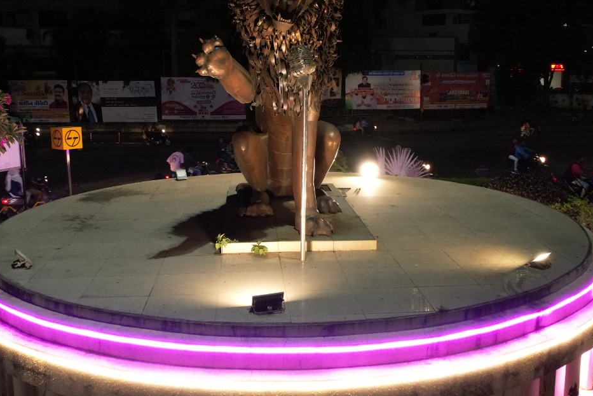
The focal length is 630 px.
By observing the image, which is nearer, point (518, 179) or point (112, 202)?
point (112, 202)

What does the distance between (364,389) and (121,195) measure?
7.00 meters

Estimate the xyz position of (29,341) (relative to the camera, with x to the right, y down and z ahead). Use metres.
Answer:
(-2.17, 1.17, 5.29)

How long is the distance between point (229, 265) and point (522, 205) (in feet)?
16.7

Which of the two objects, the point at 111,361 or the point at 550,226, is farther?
the point at 550,226

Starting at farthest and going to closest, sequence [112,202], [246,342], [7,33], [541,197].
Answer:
[7,33] → [541,197] → [112,202] → [246,342]

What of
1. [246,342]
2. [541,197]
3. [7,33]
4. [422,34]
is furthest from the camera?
[422,34]

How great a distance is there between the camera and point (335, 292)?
567 cm

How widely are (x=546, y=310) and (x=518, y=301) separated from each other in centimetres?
27

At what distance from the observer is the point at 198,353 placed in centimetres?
470

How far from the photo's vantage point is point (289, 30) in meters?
6.89

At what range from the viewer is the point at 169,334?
4872 mm

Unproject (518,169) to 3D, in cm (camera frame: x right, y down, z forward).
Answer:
(560, -71, 1572)

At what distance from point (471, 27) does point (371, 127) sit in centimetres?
1772

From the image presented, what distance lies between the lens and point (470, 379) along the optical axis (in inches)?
191

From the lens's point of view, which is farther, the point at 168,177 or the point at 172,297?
the point at 168,177

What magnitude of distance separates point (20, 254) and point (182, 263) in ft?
5.16

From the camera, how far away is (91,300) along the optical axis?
5.46 meters

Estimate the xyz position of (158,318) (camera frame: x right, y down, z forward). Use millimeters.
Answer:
(-1052, 914, 4922)

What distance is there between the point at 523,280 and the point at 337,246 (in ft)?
6.63

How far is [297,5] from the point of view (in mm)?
6803

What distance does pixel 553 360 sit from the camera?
528 centimetres

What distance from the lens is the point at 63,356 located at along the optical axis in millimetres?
4997
